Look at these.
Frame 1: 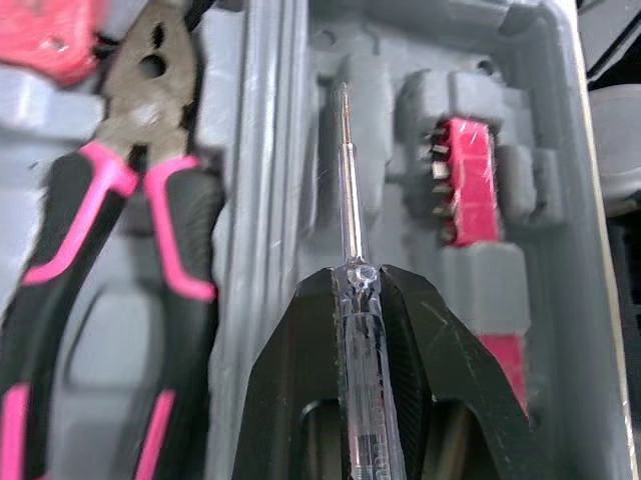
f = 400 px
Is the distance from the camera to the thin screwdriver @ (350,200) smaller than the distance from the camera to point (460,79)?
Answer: yes
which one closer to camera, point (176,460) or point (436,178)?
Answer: point (176,460)
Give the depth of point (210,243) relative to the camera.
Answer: approximately 11.5 cm
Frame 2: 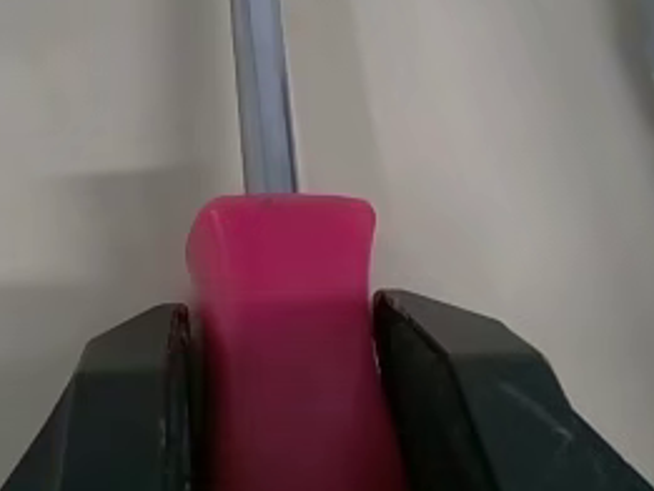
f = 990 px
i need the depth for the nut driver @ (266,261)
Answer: approximately 9.1 cm
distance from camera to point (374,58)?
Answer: approximately 12.7 cm
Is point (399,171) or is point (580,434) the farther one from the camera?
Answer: point (399,171)
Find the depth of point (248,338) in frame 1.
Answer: approximately 11.1 cm
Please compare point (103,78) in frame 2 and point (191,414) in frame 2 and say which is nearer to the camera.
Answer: point (191,414) in frame 2
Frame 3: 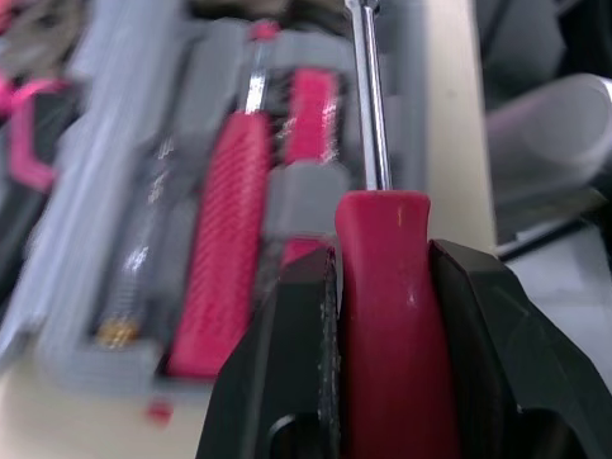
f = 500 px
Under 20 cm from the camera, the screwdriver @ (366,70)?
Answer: yes
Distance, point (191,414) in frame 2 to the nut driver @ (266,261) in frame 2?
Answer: approximately 1.6 cm
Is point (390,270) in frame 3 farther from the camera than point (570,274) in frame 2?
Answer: no
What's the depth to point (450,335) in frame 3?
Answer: approximately 8.0 cm
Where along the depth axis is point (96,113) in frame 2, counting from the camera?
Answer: approximately 11.4 cm
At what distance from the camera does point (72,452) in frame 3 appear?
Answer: approximately 14.8 cm
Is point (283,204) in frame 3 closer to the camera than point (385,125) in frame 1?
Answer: no
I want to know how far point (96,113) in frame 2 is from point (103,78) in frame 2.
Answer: approximately 0.5 cm
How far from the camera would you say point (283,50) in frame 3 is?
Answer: approximately 21.0 cm
